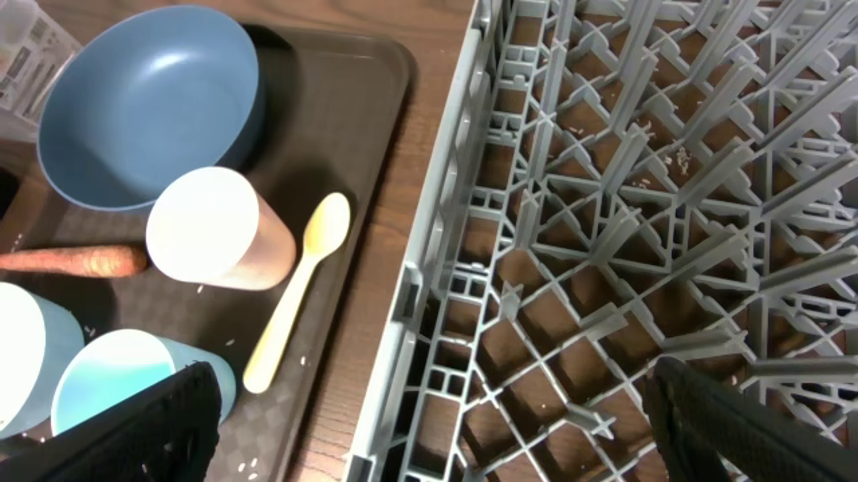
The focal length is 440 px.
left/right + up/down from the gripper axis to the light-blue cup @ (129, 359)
Left: 18.5 centimetres / down: 10.8 centimetres

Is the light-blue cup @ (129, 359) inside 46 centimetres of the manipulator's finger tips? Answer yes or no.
Yes

